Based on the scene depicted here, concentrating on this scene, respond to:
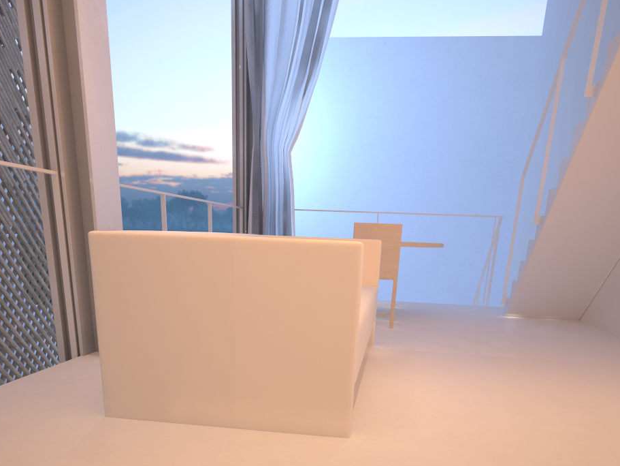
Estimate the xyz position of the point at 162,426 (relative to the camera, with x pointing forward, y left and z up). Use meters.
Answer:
(1.03, 0.28, -0.35)

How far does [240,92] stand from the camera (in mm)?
3465

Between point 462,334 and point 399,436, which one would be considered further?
point 462,334

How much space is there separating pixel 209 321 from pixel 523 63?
9139 mm

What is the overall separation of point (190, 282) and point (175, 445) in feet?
0.96

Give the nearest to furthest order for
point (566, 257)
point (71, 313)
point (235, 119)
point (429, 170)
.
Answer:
point (71, 313) → point (566, 257) → point (235, 119) → point (429, 170)

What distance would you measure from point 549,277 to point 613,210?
44 cm

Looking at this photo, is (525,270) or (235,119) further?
(235,119)

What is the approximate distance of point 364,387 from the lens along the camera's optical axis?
54.2 inches

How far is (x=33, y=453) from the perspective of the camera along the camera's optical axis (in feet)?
2.83

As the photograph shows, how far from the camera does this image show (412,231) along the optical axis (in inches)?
373

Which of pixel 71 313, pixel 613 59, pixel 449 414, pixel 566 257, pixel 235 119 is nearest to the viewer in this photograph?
pixel 449 414

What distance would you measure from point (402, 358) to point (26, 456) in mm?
1187

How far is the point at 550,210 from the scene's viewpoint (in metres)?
2.39

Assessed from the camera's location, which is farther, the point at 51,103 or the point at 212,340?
the point at 51,103

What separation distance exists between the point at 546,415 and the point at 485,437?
0.80 ft

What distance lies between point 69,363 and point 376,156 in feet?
27.4

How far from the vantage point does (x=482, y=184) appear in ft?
30.6

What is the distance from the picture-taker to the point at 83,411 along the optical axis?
1096 mm

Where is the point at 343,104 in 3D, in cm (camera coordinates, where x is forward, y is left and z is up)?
(966, -49, 177)

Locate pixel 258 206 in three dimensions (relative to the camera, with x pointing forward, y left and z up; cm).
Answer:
(339, 28, 13)

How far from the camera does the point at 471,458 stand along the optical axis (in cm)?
92

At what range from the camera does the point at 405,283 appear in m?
9.47
